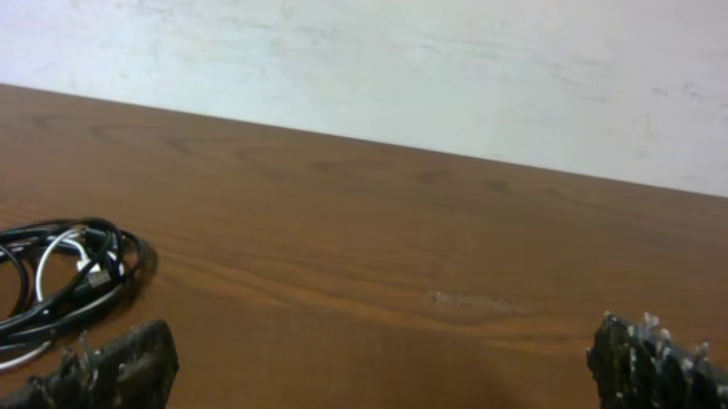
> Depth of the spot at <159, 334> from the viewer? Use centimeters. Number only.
8.9
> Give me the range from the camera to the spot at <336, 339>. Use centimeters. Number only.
30.3
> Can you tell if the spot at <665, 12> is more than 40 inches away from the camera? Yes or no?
no
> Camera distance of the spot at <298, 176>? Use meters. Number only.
0.504
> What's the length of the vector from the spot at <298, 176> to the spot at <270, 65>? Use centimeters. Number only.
19.3
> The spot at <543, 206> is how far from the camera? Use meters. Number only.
0.500
